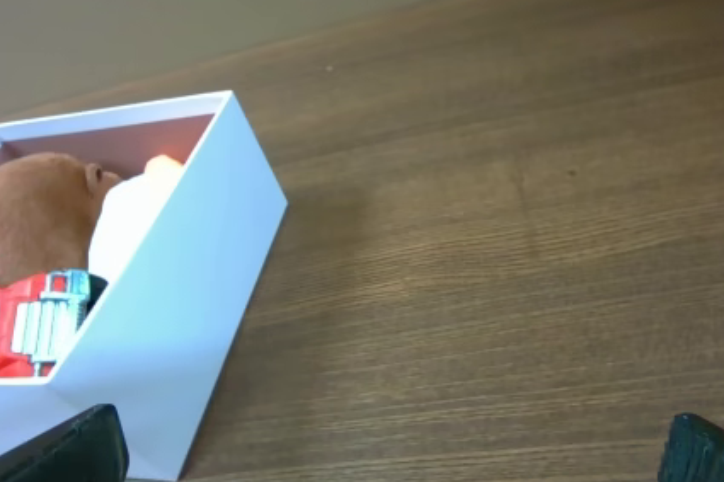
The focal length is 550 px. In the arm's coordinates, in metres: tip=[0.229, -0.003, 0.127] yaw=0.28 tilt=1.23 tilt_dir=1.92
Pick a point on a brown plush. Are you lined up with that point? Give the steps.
Brown plush: at (24, 215)
Where the gripper would land if lowered straight down: below the image
Offset right in the image ≈ -0.233 m
Offset up in the image ≈ 0.182 m
Image right, in the arm's axes = (cos(yaw), sin(yaw)) = (cos(0.28), sin(0.28)) = (0.961, 0.276)
Image up, in the arm's axes = (-sin(yaw), cos(yaw)) = (-0.276, 0.961)
Move = offset right × image right + offset up × image up = -0.233 × (0.961, 0.276) + 0.182 × (-0.276, 0.961) = (-0.274, 0.111) m
New position = tip + move = (0.229, -0.003) + (-0.274, 0.111) = (-0.045, 0.108) m
Length of the move = √((-0.274)² + 0.111²) = 0.296 m
Lined up (within 0.02 m)? 0.296 ≥ 0.02, so no
